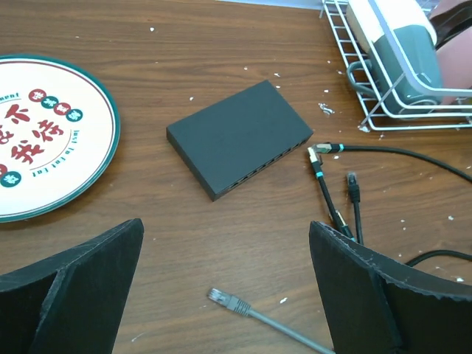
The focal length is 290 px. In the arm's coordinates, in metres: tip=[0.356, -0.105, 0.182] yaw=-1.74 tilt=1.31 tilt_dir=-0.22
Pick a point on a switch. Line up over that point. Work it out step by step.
Switch: pixel (240, 139)
Going straight down, the gripper lands at: (199, 274)
Error right in the picture ~ 0.038 m
Error up in the picture ~ 0.152 m
Picture right, in the arm's axes = (cos(yaw), sin(yaw)) = (cos(-1.74), sin(-1.74)) = (-0.168, -0.986)
Picture up, in the arm's axes = (-sin(yaw), cos(yaw)) = (0.986, -0.168)
Move = error right * picture right + error up * picture up = 0.038 * (-0.168, -0.986) + 0.152 * (0.986, -0.168) = (0.143, -0.063) m
Goal = tip + move = (0.356, -0.105) + (0.143, -0.063) = (0.499, -0.168) m
Length of the move = sqrt(0.143**2 + (-0.063)**2) = 0.156 m
Lined up already (within 0.02 m)? 0.156 >= 0.02, so no
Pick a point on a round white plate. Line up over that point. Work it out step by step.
Round white plate: pixel (44, 147)
Going straight down, the gripper lands at: (199, 274)
Error right in the picture ~ -0.174 m
Error up in the picture ~ 0.124 m
Picture right, in the arm's axes = (cos(yaw), sin(yaw)) = (cos(-1.74), sin(-1.74)) = (-0.168, -0.986)
Picture up, in the arm's axes = (-sin(yaw), cos(yaw)) = (0.986, -0.168)
Move = error right * picture right + error up * picture up = -0.174 * (-0.168, -0.986) + 0.124 * (0.986, -0.168) = (0.151, 0.151) m
Goal = tip + move = (0.356, -0.105) + (0.151, 0.151) = (0.507, 0.046) m
Length of the move = sqrt(0.151**2 + 0.151**2) = 0.214 m
Lined up already (within 0.02 m)? 0.214 >= 0.02, so no
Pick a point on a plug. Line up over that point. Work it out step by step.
Plug: pixel (325, 149)
Going straight down, the gripper lands at: (199, 274)
Error right in the picture ~ 0.159 m
Error up in the picture ~ 0.164 m
Picture right, in the arm's axes = (cos(yaw), sin(yaw)) = (cos(-1.74), sin(-1.74)) = (-0.168, -0.986)
Picture up, in the arm's axes = (-sin(yaw), cos(yaw)) = (0.986, -0.168)
Move = error right * picture right + error up * picture up = 0.159 * (-0.168, -0.986) + 0.164 * (0.986, -0.168) = (0.135, -0.184) m
Goal = tip + move = (0.356, -0.105) + (0.135, -0.184) = (0.491, -0.289) m
Length of the move = sqrt(0.135**2 + (-0.184)**2) = 0.228 m
Lined up already (within 0.02 m)? 0.228 >= 0.02, so no
